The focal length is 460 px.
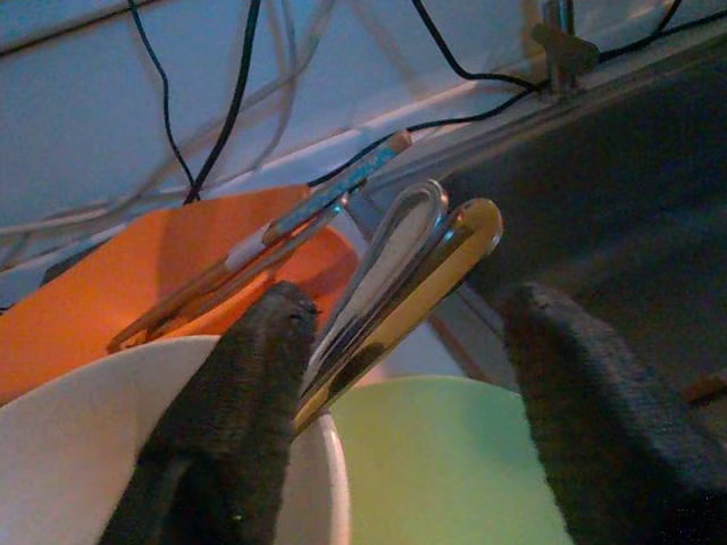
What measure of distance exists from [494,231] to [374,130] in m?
0.401

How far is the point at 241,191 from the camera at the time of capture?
450 millimetres

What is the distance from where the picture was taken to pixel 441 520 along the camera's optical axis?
0.461 ft

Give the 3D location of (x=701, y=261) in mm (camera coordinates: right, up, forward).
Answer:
(340, 15, 463)

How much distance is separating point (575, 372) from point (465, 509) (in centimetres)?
9.0

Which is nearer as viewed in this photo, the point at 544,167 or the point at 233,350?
the point at 233,350

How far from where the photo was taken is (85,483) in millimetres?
162

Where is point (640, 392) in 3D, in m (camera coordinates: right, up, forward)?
(0.038, -0.016, 0.064)

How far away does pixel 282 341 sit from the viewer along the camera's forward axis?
0.083 m

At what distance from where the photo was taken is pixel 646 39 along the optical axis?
0.502m

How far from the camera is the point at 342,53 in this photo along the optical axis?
1.404 ft

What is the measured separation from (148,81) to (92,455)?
1.082ft

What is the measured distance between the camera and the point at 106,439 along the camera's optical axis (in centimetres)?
16.5

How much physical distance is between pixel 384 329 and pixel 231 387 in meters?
0.046

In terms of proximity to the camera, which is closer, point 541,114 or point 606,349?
point 606,349

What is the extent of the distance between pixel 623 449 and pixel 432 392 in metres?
0.124

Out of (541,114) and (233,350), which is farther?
(541,114)

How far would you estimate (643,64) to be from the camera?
0.466 metres

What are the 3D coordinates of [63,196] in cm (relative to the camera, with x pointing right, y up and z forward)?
(-27.5, 7.2, 41.5)

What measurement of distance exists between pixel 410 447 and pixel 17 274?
434mm

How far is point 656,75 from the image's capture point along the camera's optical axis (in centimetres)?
43.8

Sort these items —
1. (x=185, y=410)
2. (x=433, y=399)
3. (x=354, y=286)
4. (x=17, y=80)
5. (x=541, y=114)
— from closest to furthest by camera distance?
(x=185, y=410) < (x=354, y=286) < (x=433, y=399) < (x=17, y=80) < (x=541, y=114)

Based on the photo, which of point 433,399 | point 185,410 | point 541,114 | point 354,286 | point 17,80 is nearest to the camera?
point 185,410
